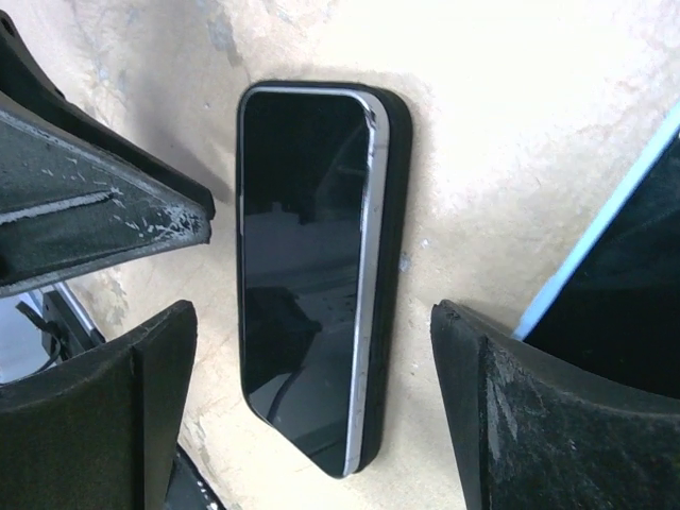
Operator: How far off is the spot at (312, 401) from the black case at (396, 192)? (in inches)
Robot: They're about 3.6 in apart.
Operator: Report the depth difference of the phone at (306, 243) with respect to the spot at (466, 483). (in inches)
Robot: The phone at (306, 243) is 2.1 in farther back.
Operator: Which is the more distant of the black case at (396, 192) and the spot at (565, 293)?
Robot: the black case at (396, 192)
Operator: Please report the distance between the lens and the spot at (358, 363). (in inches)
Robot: I'd say 6.5 in.
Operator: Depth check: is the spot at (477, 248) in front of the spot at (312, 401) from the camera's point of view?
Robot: Yes
